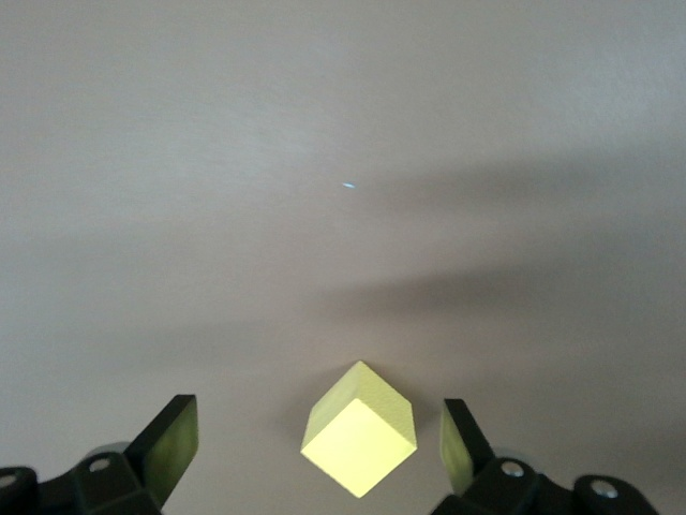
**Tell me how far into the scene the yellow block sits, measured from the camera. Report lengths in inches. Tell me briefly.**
Close to 12 inches.

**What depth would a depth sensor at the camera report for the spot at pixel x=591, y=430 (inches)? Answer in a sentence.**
I'd say 14 inches.

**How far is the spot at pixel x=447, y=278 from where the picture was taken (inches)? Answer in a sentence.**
It's 13 inches away.

